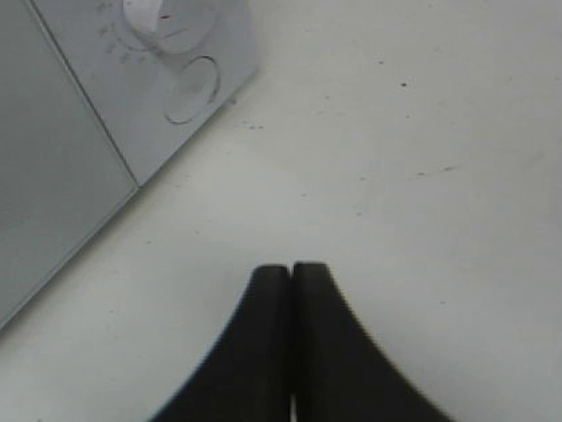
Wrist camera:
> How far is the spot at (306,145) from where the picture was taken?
around 37.0 cm
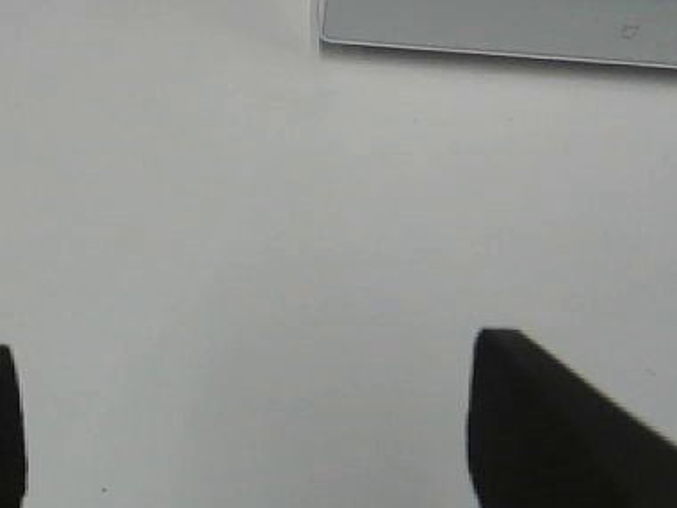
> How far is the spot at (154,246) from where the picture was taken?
around 44.1 cm
